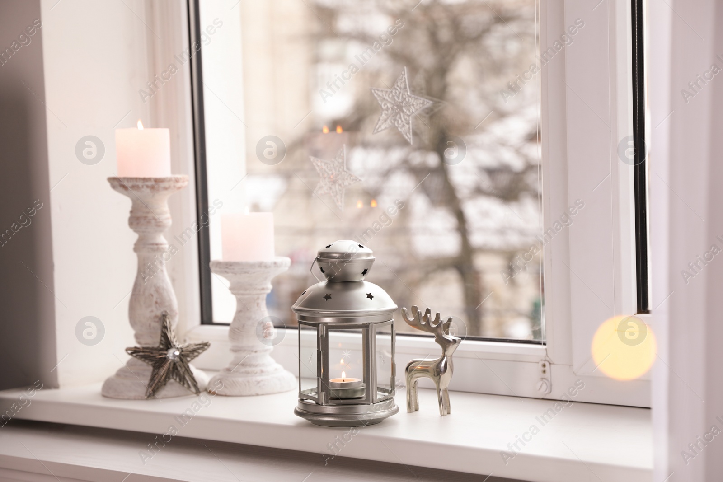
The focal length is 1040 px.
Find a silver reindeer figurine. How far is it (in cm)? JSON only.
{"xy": [431, 365], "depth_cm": 114.6}
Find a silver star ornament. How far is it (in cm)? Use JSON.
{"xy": [169, 360], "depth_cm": 127.1}
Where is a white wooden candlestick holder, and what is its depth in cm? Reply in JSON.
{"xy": [149, 284], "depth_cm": 128.5}
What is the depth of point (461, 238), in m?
1.29
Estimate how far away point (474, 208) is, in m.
1.27
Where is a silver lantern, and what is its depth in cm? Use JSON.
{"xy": [345, 342], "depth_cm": 118.5}
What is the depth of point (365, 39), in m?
1.33
